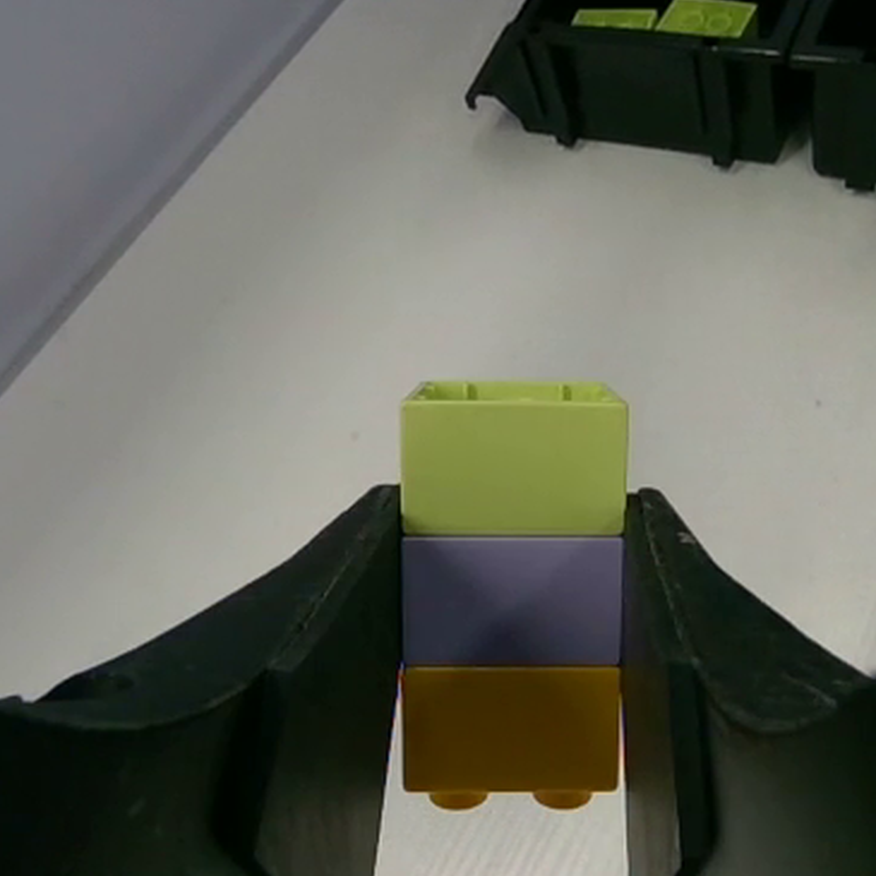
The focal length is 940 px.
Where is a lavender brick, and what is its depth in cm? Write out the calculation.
Location: (498, 601)
Opposite edges: (513, 538), (513, 665)
Apparent size = 665 - 538 = 127 px
Actual size ~ 1.8 cm
Distance from the camera = focal length * actual size / apparent size = 940 * 1.8 / 127 = 13.3 cm
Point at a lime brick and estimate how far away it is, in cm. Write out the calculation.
Location: (498, 457)
Opposite edges: (402, 458), (625, 458)
Apparent size = 625 - 402 = 223 px
Actual size ~ 3.0 cm
Distance from the camera = focal length * actual size / apparent size = 940 * 3.0 / 223 = 12.6 cm
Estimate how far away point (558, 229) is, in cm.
48.5
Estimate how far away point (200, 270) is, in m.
0.532
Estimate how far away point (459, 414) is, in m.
0.125
